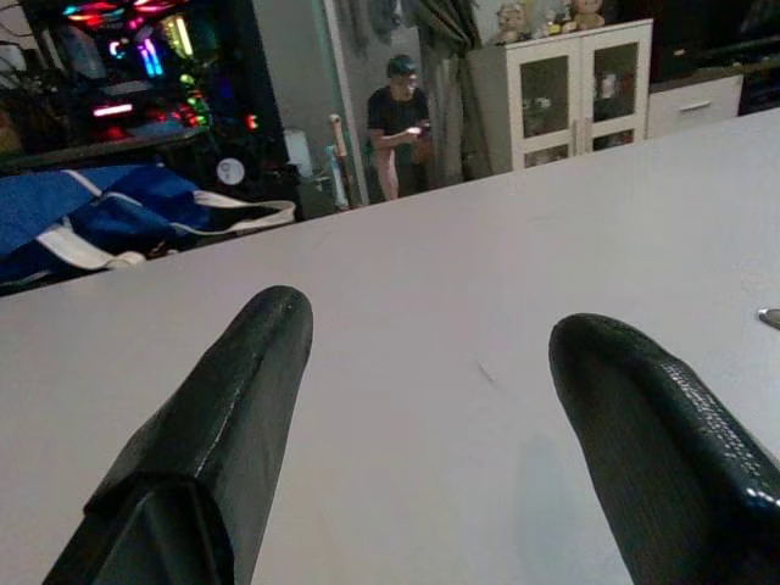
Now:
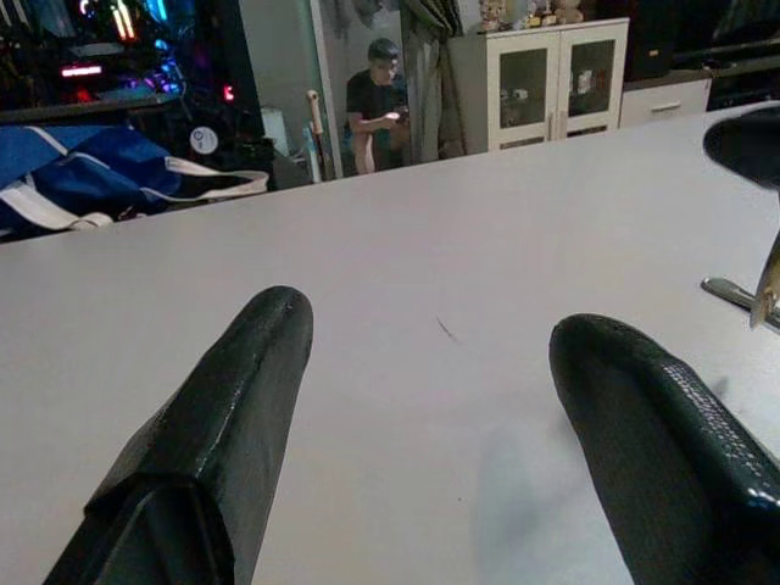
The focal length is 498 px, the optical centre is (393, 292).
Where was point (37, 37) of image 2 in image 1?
[71, 80]
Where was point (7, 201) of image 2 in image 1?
[46, 244]
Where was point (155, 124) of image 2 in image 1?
[183, 159]
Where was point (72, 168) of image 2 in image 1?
[106, 208]
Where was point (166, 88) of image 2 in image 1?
[193, 121]
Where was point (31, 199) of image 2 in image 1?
[68, 240]
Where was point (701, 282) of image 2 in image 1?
[757, 312]
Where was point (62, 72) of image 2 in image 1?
[95, 112]
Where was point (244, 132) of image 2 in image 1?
[269, 159]
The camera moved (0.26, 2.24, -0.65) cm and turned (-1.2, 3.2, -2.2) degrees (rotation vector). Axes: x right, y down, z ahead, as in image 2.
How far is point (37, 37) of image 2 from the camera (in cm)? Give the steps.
In image 1: (71, 80)
Lens distortion: small
With the camera's turn undone = (71, 80) rotated by (1.2, -3.2, 2.2) degrees = (36, 46)
Disparity in y = 46 − 37 = 9 px, too small to triangulate
Depth ≈ 98.4 cm
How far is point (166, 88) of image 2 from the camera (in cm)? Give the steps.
In image 1: (193, 121)
Lens distortion: small
With the camera's turn undone = (193, 121) rotated by (1.2, -3.2, 2.2) degrees = (165, 97)
Disparity in y = 97 − 88 = 9 px, too small to triangulate
Depth ≈ 110.2 cm
